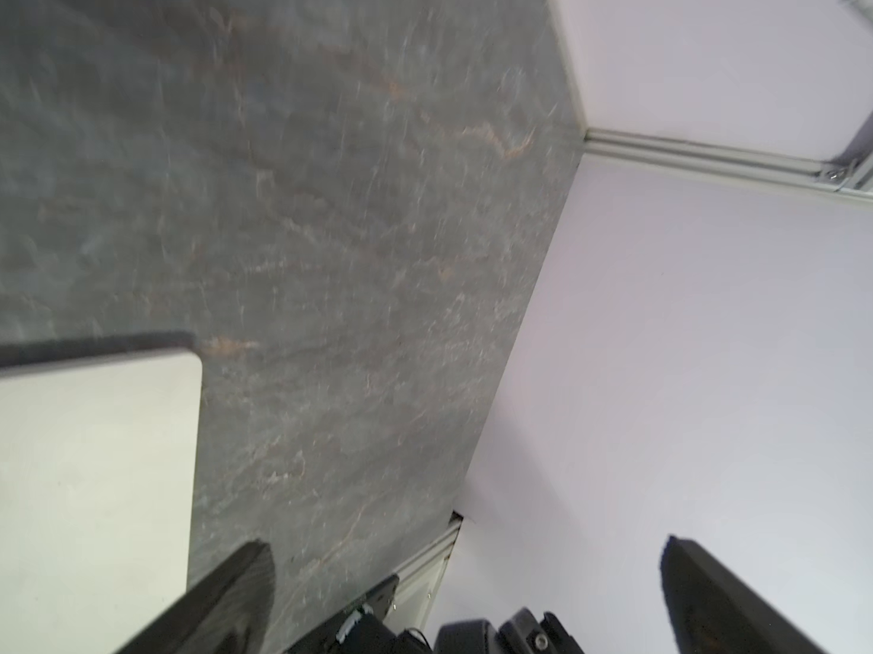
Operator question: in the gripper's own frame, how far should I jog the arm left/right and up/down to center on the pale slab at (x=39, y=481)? 7.7 in to the left / 2.0 in down
